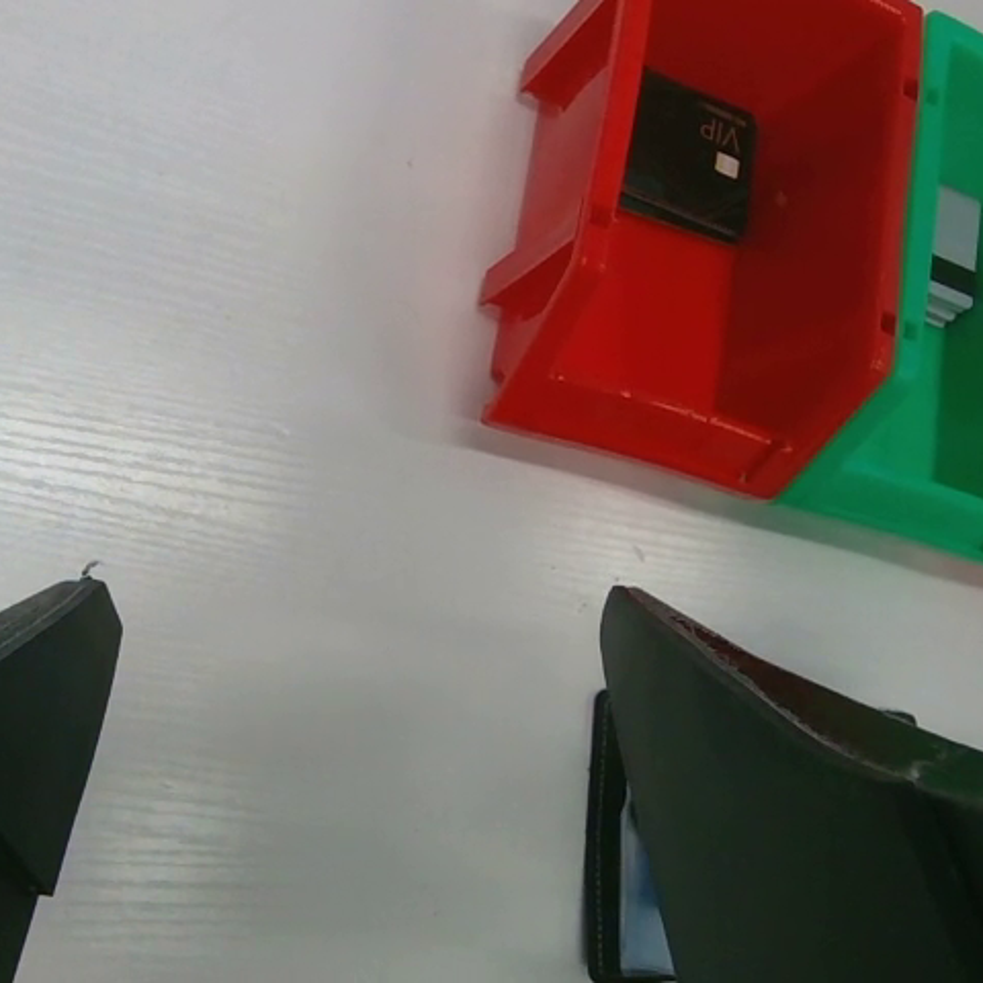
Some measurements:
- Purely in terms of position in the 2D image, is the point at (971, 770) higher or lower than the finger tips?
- In the 2D image, the point at (971, 770) appears lower than the finger tips.
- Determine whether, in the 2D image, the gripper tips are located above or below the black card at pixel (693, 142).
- The gripper tips appear below the black card at pixel (693, 142) in the 2D image.
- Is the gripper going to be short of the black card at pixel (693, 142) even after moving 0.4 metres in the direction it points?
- no
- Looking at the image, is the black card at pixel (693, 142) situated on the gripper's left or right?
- Right, as far as I can tell.
